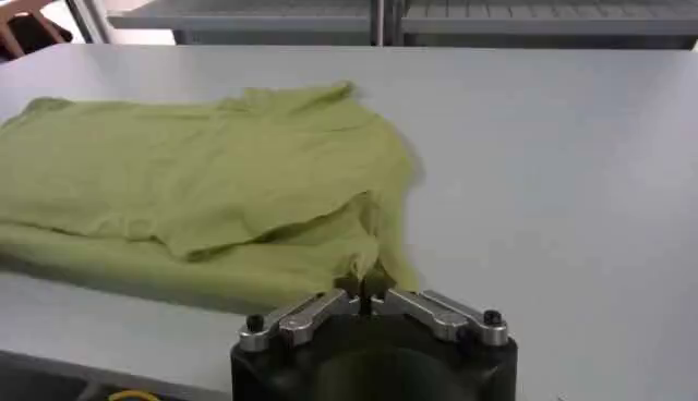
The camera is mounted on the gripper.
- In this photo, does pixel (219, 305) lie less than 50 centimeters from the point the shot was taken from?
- yes
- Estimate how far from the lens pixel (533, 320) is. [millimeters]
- 261 millimeters
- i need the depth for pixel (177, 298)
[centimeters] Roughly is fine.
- 30 centimeters
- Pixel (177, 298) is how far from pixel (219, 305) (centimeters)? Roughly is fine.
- 4 centimeters
